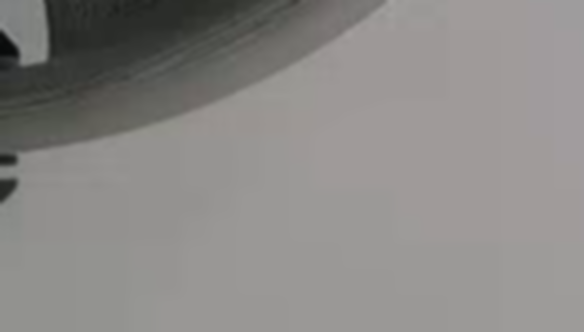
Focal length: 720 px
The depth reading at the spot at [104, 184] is 0.326 m.
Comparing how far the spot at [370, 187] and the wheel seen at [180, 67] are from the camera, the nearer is the wheel seen at [180, 67].
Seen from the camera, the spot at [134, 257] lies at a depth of 0.328 m.
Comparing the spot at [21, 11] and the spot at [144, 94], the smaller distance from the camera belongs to the spot at [144, 94].
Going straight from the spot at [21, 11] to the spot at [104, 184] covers 0.087 m.
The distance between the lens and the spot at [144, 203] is 0.325 m.
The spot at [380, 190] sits 0.316 m from the camera.
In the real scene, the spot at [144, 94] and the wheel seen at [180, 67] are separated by 0.008 m, point to point.
